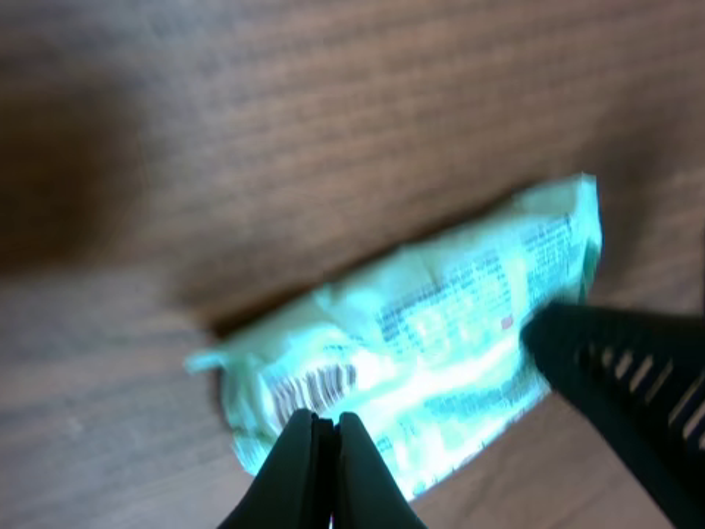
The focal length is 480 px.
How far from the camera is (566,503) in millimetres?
248

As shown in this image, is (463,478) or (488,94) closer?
(488,94)

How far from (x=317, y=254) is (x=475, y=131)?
6.1cm

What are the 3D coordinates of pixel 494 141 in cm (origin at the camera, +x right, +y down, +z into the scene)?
(4.4, -3.8, 15.1)

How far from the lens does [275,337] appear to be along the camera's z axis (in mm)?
116

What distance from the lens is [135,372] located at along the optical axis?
0.382 ft

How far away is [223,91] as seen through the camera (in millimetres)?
107

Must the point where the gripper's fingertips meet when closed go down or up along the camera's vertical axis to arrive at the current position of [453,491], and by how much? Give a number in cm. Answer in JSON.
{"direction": "down", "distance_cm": 5.9}

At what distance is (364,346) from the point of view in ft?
0.392

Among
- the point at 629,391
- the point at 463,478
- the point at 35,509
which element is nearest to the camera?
the point at 35,509

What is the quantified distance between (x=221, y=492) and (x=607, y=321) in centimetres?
12.3

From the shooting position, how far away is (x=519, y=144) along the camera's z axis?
0.157m

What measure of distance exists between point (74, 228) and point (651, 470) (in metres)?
0.156

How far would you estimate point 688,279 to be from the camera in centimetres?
23.7

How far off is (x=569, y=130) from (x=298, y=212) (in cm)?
10.2

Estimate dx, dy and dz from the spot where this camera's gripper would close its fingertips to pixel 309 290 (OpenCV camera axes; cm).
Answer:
(-0.6, -2.7, 3.9)

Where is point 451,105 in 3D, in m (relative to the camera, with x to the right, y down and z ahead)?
(0.028, -0.046, 0.139)

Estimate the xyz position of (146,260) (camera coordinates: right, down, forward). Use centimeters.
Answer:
(-4.9, -0.1, 11.0)

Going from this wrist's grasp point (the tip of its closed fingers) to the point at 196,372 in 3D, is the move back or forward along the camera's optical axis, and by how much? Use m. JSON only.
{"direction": "forward", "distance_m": 0.030}

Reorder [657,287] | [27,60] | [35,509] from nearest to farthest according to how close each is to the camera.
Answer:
[27,60] < [35,509] < [657,287]

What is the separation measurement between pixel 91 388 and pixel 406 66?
4.52 inches

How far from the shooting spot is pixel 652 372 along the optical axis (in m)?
0.135

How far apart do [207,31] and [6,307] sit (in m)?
0.074

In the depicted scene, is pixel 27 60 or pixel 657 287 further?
pixel 657 287

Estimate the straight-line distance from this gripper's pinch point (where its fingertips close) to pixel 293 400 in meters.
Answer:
0.022

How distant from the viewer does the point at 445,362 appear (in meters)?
0.131
